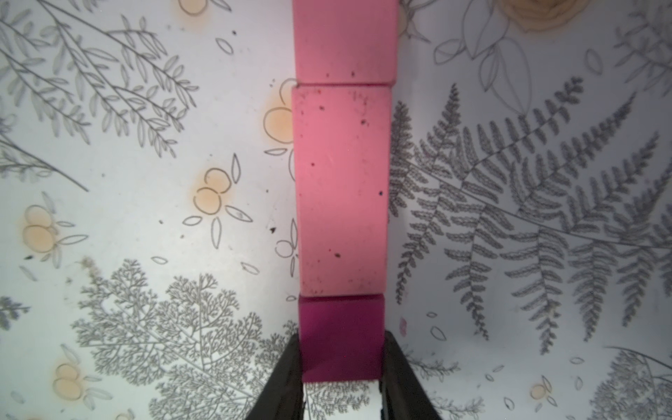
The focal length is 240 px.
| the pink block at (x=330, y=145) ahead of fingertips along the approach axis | 0.3 inches |
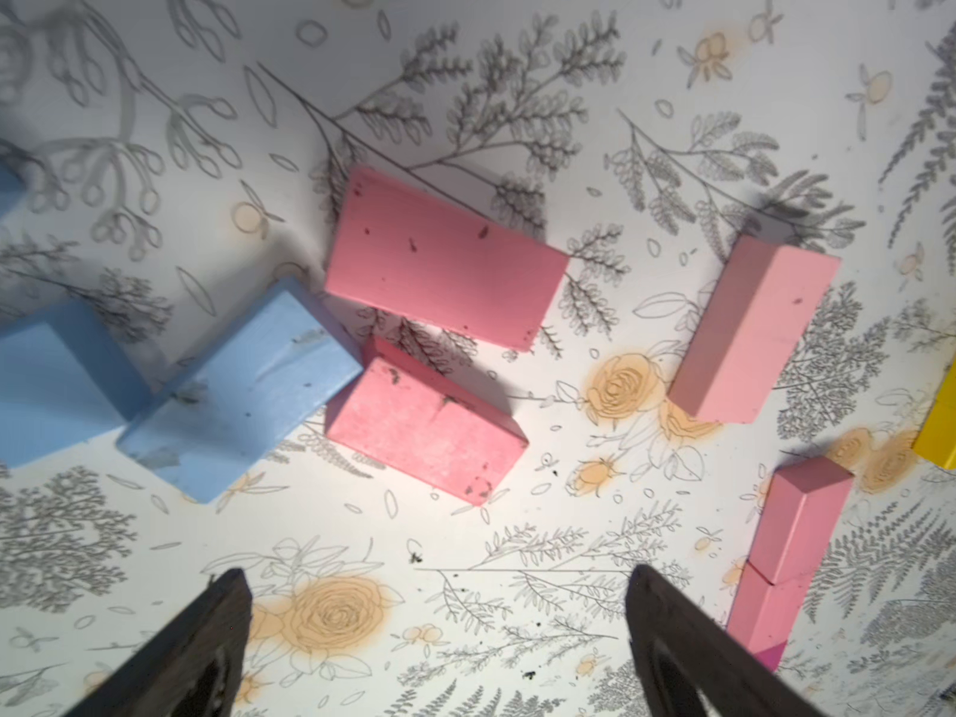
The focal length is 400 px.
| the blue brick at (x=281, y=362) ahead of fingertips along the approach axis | 1.2 inches |
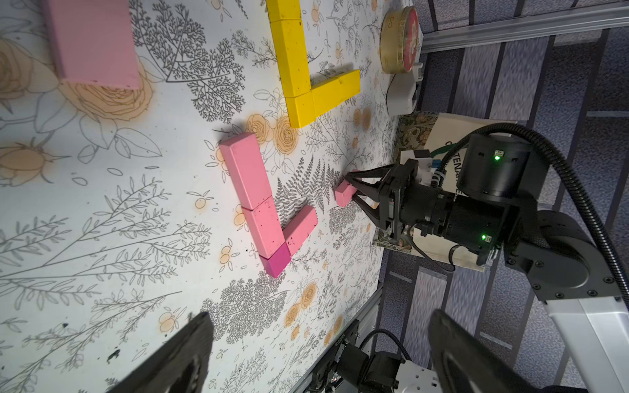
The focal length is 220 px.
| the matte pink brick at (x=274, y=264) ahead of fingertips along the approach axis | 4.9 inches |
